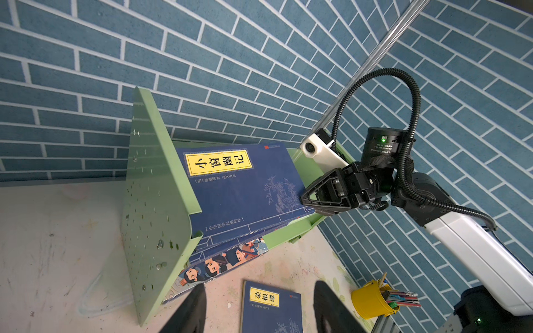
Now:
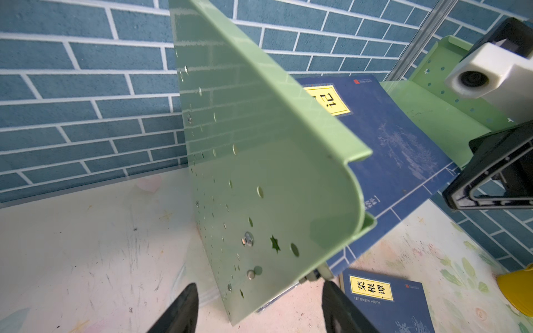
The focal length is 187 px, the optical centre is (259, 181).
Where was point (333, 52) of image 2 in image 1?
[263, 116]
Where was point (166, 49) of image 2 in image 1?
[123, 86]
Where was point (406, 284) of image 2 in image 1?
[290, 294]
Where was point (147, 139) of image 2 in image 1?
[84, 149]
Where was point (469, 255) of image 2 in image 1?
[338, 275]
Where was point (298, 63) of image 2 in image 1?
[236, 118]
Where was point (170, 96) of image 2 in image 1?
[118, 119]
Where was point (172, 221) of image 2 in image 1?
[95, 230]
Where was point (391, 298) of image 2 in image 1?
[277, 305]
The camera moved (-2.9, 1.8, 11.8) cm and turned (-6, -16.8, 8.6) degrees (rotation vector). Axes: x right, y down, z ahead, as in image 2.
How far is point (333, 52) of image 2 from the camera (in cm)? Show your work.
In image 1: (263, 116)
Lens distortion: small, but non-square pixels can throw off triangulation
Depth: about 48.6 cm
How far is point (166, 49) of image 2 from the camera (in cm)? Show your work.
In image 1: (123, 86)
Lens distortion: small, but non-square pixels can throw off triangulation
Depth: about 31.7 cm
